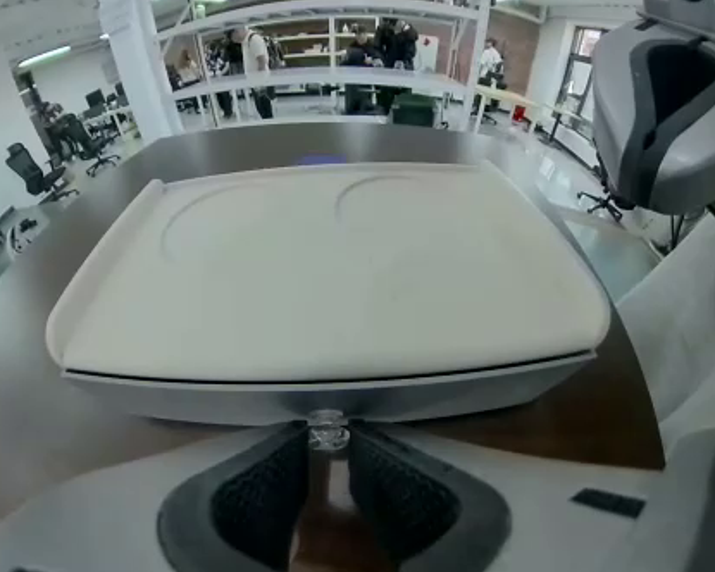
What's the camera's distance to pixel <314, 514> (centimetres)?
10.3 centimetres or so.
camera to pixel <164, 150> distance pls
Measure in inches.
Depth: 17.3 inches.
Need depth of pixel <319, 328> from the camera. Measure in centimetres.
10.7 centimetres from the camera.
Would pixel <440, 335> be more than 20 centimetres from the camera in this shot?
No
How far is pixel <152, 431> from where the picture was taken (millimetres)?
About 115 millimetres from the camera.
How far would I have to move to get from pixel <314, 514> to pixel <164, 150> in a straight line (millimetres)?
I'd say 661 millimetres.
